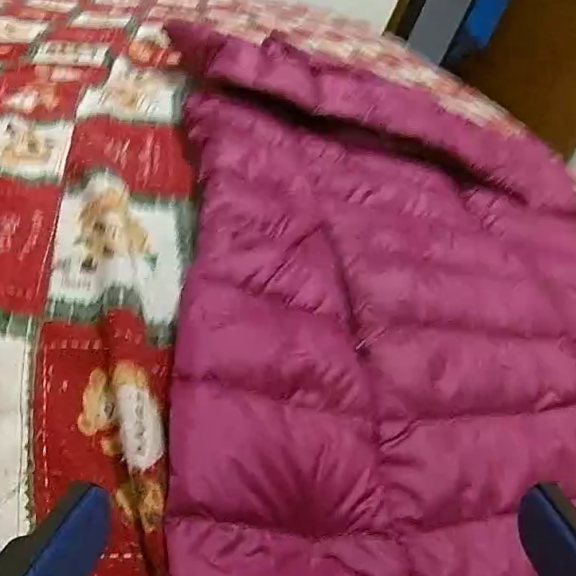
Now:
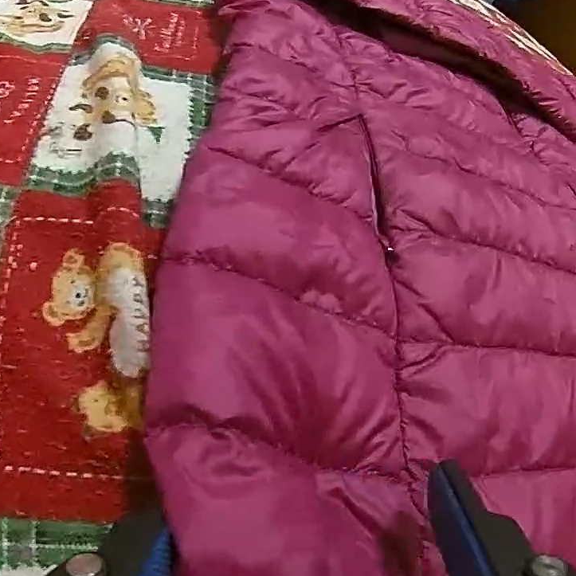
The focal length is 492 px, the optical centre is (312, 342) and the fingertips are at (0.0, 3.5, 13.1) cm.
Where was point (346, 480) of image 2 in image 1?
[338, 544]
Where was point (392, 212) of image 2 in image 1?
[359, 311]
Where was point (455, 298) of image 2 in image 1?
[420, 380]
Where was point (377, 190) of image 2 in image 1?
[344, 292]
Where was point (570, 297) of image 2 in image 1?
[524, 360]
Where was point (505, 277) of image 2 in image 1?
[464, 353]
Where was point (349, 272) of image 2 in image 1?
[326, 372]
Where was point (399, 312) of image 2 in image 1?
[374, 398]
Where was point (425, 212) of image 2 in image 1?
[388, 307]
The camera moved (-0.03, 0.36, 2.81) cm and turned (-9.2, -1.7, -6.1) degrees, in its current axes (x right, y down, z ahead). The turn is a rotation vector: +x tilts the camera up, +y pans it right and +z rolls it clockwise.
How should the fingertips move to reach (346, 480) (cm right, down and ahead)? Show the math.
In image 1: (338, 544)
Lens distortion: too large to triangulate
Estimated depth ~ 11.1 cm
Right of the camera = (x - centre x) * depth / focal length = (346 - 312) * 11.1 / 492 = 0.8 cm
Down from the camera = (y - centre y) * depth / focal length = (480 - 342) * 11.1 / 492 = 3.1 cm
From the fingertips = (right, down, depth) - fingertips = (0.8, 3.1, 11.1) - (0.0, 3.5, 13.1) = (0.8, -0.4, -2.0) cm
Is that point where the fingertips would close? yes
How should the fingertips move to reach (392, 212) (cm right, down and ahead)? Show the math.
In image 1: (359, 311)
Lens distortion: too large to triangulate
Estimated depth ~ 16.2 cm
Right of the camera = (x - centre x) * depth / focal length = (392 - 312) * 16.2 / 492 = 2.6 cm
Down from the camera = (y - centre y) * depth / focal length = (212 - 342) * 16.2 / 492 = -4.3 cm
From the fingertips = (right, down, depth) - fingertips = (2.6, -4.3, 16.2) - (0.0, 3.5, 13.1) = (2.6, -7.8, 3.1) cm
Is that point where the fingertips would close? no
